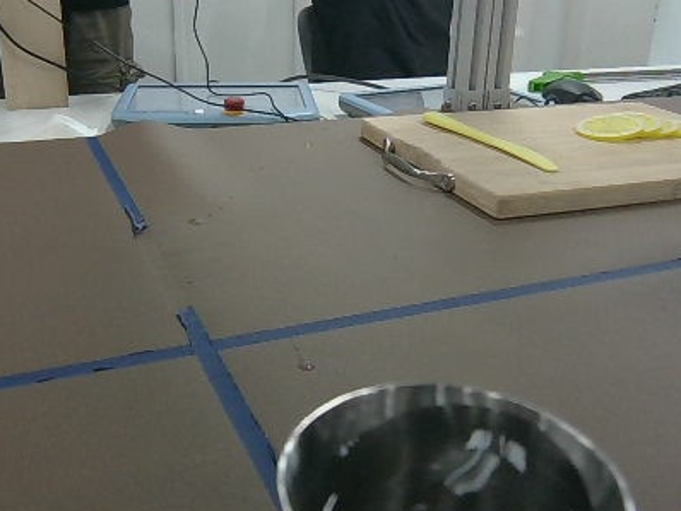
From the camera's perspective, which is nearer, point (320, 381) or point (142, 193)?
point (320, 381)

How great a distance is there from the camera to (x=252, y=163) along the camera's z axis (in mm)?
655

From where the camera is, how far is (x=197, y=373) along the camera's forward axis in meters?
0.355

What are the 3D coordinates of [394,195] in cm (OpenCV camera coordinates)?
(4.0, -4.5, 59.2)

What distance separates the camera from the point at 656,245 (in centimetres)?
51.4

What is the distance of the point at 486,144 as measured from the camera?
657mm

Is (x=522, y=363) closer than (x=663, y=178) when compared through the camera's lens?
Yes

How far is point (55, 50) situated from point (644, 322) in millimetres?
1077

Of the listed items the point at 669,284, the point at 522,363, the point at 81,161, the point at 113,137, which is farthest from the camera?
the point at 113,137

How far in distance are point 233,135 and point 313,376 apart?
414 millimetres

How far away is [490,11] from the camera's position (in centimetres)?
79.1

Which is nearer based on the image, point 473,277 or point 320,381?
point 320,381

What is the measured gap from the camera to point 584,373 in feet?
1.204

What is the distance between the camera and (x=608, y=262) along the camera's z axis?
0.488m

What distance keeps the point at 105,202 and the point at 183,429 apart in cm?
28.2

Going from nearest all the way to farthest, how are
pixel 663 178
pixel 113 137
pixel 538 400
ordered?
pixel 538 400 → pixel 663 178 → pixel 113 137

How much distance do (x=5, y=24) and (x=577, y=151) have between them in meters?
0.921

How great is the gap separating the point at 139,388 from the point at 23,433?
5.0cm

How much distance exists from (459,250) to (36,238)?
0.263 metres

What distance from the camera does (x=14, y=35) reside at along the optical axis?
3.931 feet

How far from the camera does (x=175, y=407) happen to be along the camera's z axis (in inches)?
13.04

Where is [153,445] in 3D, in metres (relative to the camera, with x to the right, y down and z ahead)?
(-0.072, 0.073, 0.307)

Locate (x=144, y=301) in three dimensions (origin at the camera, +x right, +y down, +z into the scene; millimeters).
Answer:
(-103, 24, 419)
